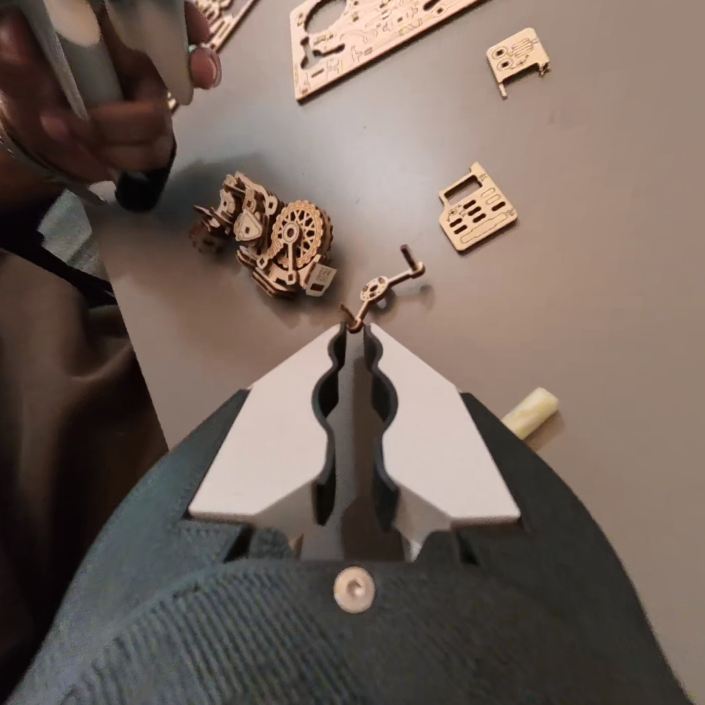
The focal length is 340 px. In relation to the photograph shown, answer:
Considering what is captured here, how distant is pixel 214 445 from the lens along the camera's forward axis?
0.078 m

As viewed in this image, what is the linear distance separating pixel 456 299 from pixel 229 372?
0.128 m

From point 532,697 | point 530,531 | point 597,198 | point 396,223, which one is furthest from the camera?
point 396,223

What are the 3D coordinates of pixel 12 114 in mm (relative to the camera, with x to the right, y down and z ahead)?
(-200, -141, 204)

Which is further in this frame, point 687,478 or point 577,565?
point 687,478

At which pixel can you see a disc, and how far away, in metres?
[375,290], 0.160 metres

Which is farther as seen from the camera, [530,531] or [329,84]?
[329,84]

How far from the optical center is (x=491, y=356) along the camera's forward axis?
0.449ft

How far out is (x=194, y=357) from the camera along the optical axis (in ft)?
0.680

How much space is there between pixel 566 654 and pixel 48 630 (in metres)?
0.237

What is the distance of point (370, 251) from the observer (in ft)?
0.572

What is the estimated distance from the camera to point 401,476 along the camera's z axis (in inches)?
2.79

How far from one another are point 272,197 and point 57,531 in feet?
0.691

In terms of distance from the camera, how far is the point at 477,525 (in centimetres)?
6.2

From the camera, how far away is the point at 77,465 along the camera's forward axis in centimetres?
20.0

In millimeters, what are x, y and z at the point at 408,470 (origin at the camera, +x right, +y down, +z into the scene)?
(12, 25, 72)

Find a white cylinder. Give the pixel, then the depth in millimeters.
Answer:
(530,411), 118 millimeters

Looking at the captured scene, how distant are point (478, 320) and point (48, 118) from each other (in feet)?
0.816

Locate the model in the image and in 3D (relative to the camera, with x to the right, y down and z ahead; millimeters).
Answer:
(263,240), at (-47, -60, 181)

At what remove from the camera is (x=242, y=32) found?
28.1cm
